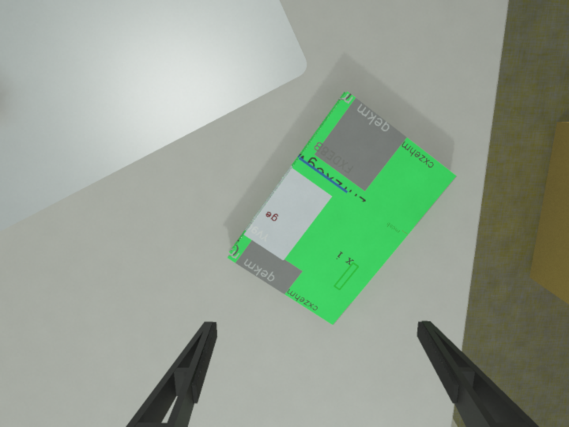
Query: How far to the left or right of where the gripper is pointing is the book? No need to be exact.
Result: Right 33 mm.
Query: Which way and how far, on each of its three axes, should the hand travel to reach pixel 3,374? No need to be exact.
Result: Left 289 mm, down 175 mm, forward 192 mm.
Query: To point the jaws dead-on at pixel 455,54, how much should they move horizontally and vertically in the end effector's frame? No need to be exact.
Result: Right 123 mm, up 117 mm.
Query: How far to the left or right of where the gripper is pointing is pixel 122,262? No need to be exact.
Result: Left 161 mm.
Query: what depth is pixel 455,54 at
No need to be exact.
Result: 322 mm.
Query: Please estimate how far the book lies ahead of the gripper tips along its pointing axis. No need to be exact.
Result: 192 mm.
